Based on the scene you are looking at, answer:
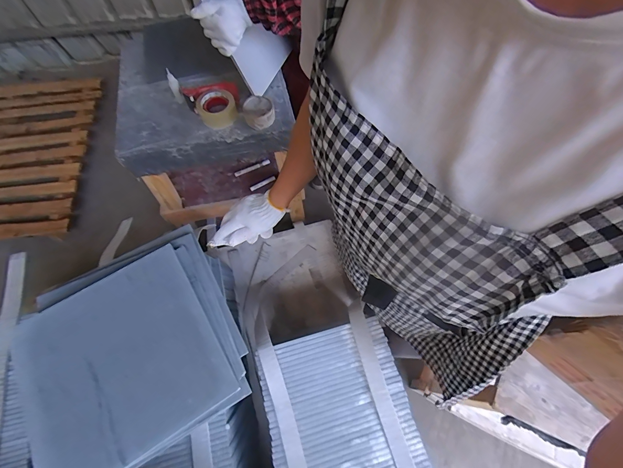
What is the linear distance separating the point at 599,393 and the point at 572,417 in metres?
0.06

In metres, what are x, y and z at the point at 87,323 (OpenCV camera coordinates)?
(-0.392, 0.157, 0.524)

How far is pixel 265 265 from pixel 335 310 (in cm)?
30.4

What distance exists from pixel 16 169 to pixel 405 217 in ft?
6.67

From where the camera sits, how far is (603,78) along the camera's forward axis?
4.90 inches

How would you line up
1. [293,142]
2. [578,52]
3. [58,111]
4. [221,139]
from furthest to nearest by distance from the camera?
[58,111] > [221,139] > [293,142] > [578,52]

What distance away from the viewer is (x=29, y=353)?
50.2 cm

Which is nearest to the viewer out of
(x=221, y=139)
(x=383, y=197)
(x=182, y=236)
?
(x=383, y=197)

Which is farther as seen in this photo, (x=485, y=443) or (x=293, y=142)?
(x=485, y=443)

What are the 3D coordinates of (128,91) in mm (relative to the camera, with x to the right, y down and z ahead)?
(-557, -434, 908)

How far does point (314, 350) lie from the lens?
27.75 inches

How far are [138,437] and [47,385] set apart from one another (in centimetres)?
17.3

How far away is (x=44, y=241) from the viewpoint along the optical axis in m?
1.33

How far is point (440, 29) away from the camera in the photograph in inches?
6.46

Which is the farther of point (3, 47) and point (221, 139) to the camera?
point (3, 47)

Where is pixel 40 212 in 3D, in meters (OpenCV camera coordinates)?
(-1.259, -0.101, 1.389)

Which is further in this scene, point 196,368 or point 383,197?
point 196,368

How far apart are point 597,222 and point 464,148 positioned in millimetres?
71

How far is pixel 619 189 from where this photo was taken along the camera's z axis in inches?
5.18

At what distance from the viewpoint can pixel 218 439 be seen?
0.63m

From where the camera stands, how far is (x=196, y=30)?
0.89 meters

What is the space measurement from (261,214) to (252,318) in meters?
0.55

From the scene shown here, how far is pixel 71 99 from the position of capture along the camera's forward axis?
5.604 ft
